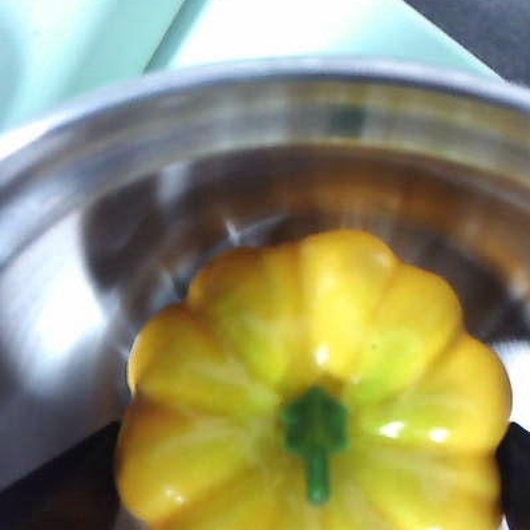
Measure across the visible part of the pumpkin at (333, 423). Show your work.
Actual size: about 7.0 cm
Edge pixels: (124, 423), (506, 423)
Size in pixels = 506 - 124 = 382 px
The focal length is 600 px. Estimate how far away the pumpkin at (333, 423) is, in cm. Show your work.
Distance = focal length * actual size / size in pixels = 600 * 7.0 / 382 = 11.0 cm
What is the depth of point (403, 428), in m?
0.107
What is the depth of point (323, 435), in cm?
10.3
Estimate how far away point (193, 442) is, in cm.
10.6
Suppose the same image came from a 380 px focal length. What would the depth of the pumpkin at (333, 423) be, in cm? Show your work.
Distance = focal length * actual size / size in pixels = 380 * 7.0 / 382 = 7.0 cm
